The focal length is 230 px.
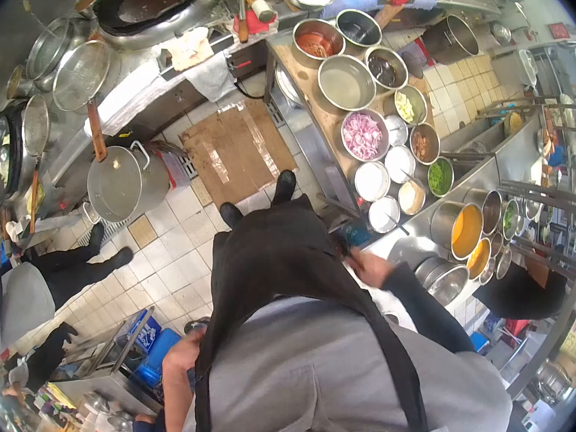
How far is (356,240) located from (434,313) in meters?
0.672

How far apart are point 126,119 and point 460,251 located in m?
1.322

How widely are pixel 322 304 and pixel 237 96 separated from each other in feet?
4.481

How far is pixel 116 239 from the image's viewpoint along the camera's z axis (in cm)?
133.2

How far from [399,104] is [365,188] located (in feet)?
1.140

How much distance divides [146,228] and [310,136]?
122.7cm

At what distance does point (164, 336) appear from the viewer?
143.3cm

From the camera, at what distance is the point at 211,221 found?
1428mm

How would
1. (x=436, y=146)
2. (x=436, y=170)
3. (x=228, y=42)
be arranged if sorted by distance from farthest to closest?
(x=436, y=170) → (x=436, y=146) → (x=228, y=42)

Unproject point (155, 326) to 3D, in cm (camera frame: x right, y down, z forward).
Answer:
(-105.5, 88.8, 145.8)

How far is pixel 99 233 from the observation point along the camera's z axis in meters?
1.305

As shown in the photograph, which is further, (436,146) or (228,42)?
(436,146)

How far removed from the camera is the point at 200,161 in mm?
1339

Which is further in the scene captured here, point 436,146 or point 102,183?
point 102,183

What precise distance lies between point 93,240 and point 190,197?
94.7cm

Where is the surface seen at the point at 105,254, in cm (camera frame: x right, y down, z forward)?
(-141.0, 29.8, 133.5)

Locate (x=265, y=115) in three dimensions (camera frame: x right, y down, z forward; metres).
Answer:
(-0.136, -0.634, 1.339)

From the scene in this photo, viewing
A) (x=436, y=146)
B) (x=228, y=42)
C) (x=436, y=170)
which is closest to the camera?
(x=228, y=42)

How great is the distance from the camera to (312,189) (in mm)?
1449

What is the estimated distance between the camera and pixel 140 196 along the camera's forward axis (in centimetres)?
73.6

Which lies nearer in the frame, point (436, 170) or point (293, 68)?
point (293, 68)

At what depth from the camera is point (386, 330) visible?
0.737ft

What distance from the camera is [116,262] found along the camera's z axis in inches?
54.06
